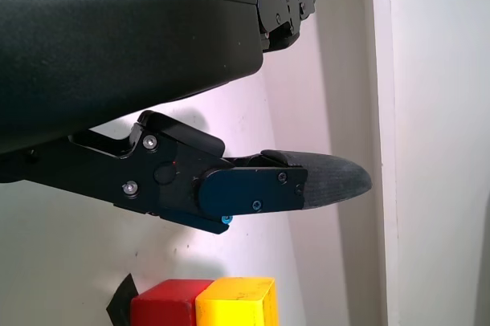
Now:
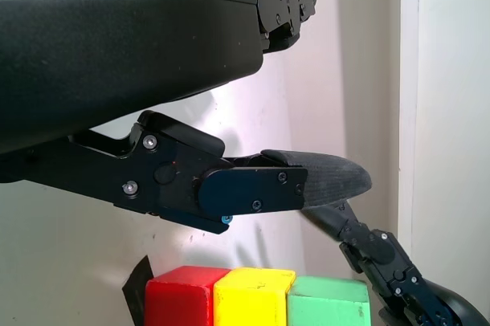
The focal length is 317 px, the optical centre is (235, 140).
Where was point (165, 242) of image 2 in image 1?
[148, 259]
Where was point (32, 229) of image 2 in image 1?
[10, 263]
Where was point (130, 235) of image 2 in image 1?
[112, 257]
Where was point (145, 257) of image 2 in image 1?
[129, 275]
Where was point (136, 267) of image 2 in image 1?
[119, 286]
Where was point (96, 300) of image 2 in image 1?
[80, 324]
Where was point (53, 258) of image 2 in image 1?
[33, 289]
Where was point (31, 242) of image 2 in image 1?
[10, 276]
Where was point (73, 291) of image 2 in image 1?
[56, 318]
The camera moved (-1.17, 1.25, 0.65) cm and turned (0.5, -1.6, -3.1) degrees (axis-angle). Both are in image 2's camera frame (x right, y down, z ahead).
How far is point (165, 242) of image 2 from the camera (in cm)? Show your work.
Same point in image 1: (148, 259)
Lens distortion: small
With the camera's turn undone = (148, 259) rotated by (-0.5, 1.6, 3.1) degrees = (151, 257)
Shift in y = 257 − 242 = 15 px
Pixels from centre = 257 − 140 = 117 px
Depth = (focal length × move down − pixels from centre × move ahead) / shift = (317 × 1.25 − 117 × 0.65) / 15 = (396.25 − 76.05) / 15 = 320.2 / 15 = 21.3 cm
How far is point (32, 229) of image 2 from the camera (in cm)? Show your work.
Same point in image 1: (10, 263)
Lens distortion: small
With the camera's turn undone = (10, 263) rotated by (-0.5, 1.6, 3.1) degrees = (16, 252)
Shift in y = 252 − 229 = 23 px
Pixels from centre = 252 − 140 = 112 px
Depth = (focal length × move down − pixels from centre × move ahead) / shift = (317 × 1.25 − 112 × 0.65) / 23 = (396.25 − 72.8) / 23 = 323.45 / 23 = 14.1 cm
